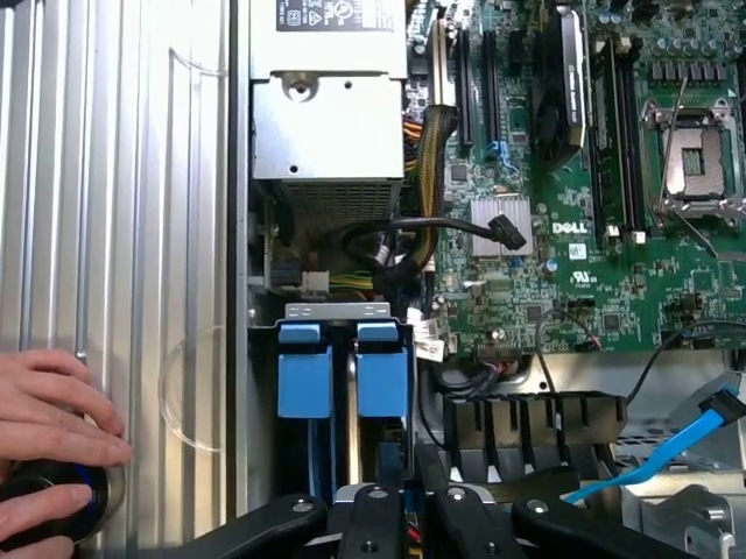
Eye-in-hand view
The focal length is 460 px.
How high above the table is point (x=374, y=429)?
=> About 154 mm
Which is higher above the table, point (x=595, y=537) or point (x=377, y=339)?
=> Point (x=595, y=537)
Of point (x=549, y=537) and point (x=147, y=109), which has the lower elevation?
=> Point (x=147, y=109)
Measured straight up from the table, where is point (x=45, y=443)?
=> About 67 mm
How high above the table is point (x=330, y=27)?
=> About 172 mm
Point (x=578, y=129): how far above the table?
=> About 89 mm
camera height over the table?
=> About 357 mm
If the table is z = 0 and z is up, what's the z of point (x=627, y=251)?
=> About 16 mm
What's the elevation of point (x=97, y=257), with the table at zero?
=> About 0 mm
